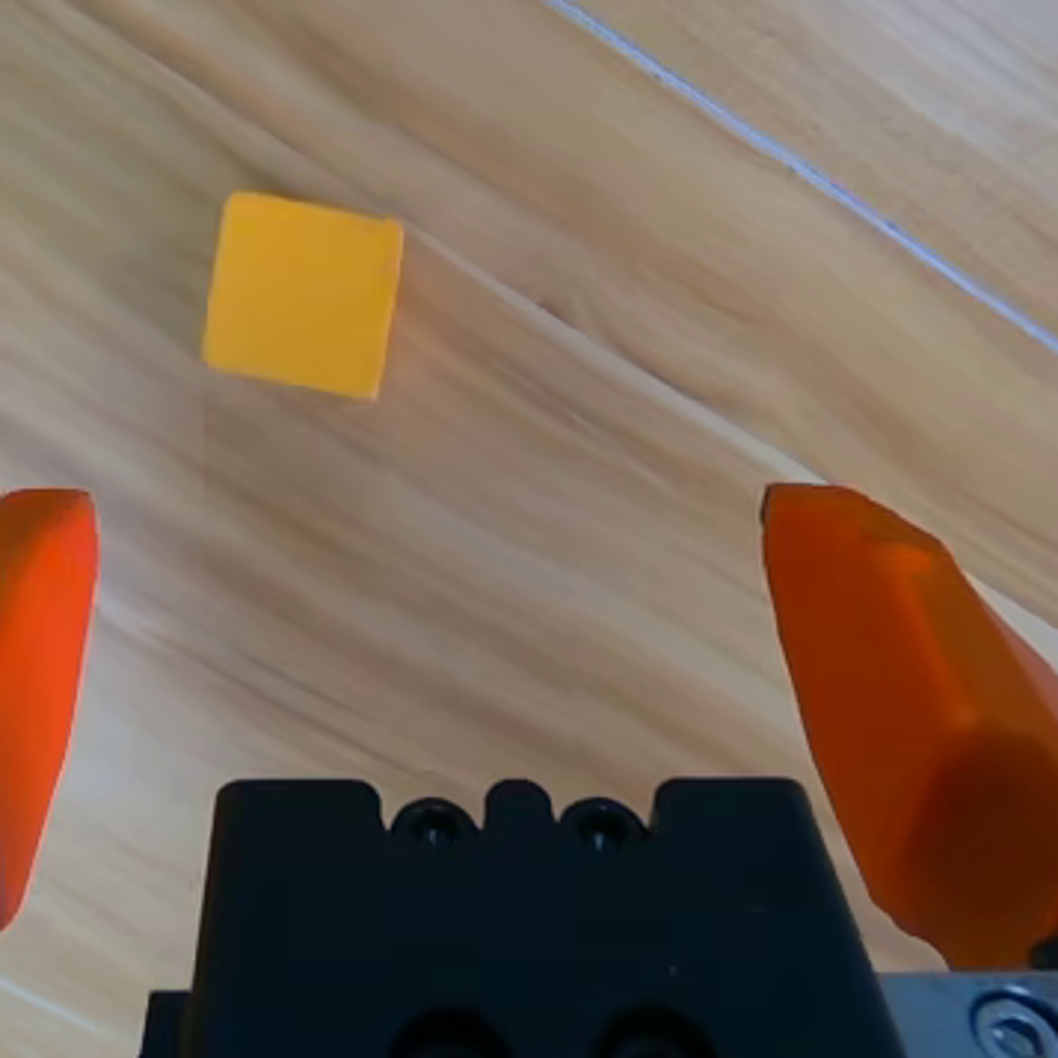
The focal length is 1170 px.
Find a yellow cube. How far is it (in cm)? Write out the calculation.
Position in the image: (303, 297)
Edge pixels: (214, 277), (392, 311)
Size in pixels = sqrt((392 - 214)^2 + (311 - 277)^2) = 181 px
Physical size: about 3.9 cm
Distance from the camera = focal length * physical size / size in pixels = 1170 * 3.9 / 181 = 25.2 cm
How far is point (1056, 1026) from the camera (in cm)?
7.4
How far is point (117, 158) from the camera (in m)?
0.280
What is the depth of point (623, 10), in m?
0.292
